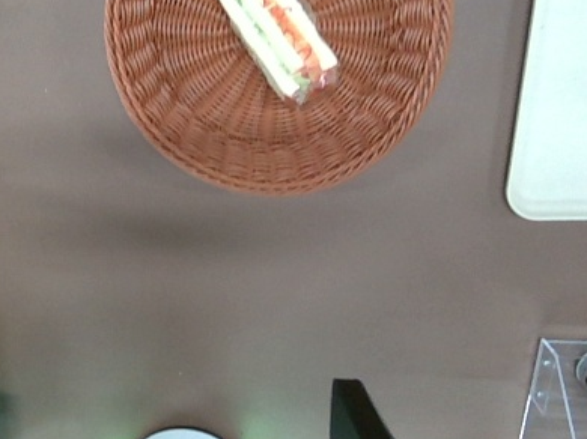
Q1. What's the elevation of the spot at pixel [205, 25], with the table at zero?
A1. 15 millimetres

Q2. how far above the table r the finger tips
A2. 437 millimetres

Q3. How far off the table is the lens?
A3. 570 millimetres

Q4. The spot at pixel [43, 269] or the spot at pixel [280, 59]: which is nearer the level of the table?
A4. the spot at pixel [43, 269]

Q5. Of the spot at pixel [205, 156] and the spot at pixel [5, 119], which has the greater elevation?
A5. the spot at pixel [205, 156]

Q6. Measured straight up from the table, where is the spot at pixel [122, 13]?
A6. 51 millimetres

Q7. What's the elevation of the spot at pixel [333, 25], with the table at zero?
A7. 16 millimetres

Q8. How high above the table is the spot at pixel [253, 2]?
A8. 76 millimetres

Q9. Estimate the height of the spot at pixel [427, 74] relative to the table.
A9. 56 millimetres

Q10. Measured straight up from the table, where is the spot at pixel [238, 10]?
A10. 73 millimetres

